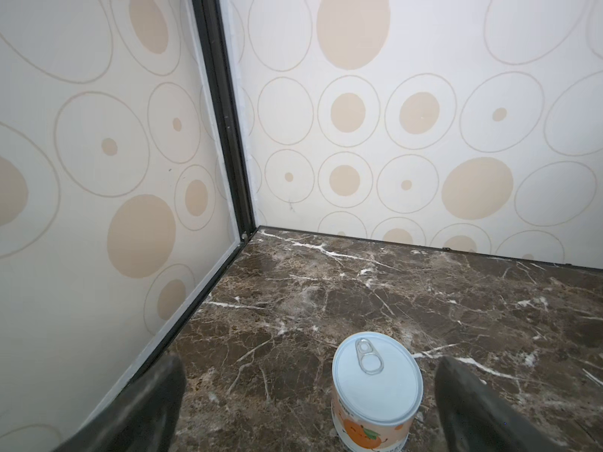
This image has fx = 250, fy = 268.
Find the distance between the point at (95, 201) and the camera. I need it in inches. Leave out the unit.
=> 11.1
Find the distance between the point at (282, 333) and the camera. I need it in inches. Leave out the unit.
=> 12.8
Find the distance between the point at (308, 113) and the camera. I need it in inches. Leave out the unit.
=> 17.4
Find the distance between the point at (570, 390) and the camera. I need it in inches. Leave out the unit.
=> 9.8
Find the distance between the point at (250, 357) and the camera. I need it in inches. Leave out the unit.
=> 11.8
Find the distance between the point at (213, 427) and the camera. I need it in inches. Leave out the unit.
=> 9.6
